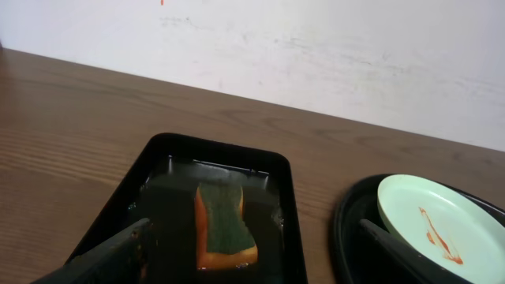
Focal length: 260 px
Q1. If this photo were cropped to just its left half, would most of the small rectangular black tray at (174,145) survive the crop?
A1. yes

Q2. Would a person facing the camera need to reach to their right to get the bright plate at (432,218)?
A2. no

